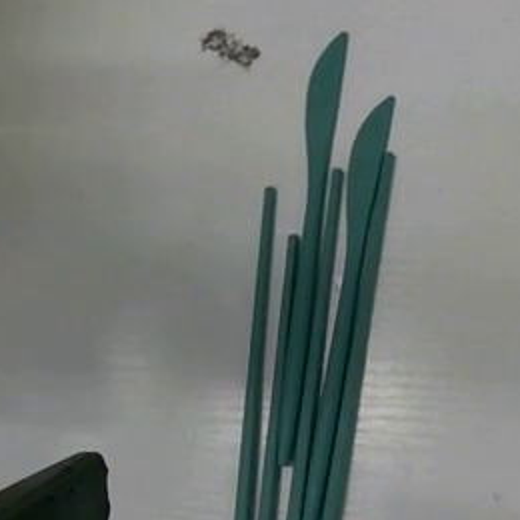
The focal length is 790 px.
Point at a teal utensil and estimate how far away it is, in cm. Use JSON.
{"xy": [327, 79], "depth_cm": 34.3}
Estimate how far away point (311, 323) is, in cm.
33.2
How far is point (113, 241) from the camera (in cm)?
35.6
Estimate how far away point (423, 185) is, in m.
0.329
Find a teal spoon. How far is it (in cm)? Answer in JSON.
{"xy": [375, 131], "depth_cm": 33.5}
